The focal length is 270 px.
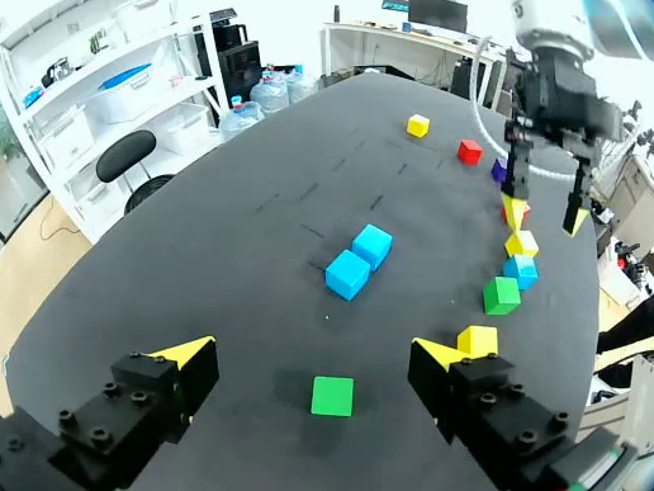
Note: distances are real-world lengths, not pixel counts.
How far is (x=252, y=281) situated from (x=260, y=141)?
10.97 inches

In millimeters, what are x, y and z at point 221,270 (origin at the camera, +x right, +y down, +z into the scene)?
(-115, 28, 275)

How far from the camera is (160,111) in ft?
3.53

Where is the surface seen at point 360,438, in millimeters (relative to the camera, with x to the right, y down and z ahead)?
(30, 157, 176)

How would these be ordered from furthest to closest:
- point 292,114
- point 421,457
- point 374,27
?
1. point 374,27
2. point 292,114
3. point 421,457

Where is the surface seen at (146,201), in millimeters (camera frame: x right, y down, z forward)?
(-285, -71, 349)

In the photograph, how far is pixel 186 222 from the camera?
31.9 cm

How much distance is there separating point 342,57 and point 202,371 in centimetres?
343.0

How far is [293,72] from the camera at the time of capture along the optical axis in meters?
1.66

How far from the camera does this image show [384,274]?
273mm

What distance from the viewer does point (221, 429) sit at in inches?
6.90

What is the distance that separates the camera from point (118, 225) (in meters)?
0.32

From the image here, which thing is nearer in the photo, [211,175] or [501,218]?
[501,218]

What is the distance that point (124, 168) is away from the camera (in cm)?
86.4

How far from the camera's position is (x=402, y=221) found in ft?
1.04

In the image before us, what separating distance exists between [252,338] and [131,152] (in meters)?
1.08

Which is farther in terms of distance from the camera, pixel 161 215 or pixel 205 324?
pixel 161 215

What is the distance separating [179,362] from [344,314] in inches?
7.29

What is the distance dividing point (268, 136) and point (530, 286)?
473mm

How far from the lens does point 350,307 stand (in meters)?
0.25

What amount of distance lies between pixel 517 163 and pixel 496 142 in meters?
0.35

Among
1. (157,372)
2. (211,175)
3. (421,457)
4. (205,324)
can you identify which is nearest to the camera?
(157,372)

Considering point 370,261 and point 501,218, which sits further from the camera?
point 501,218
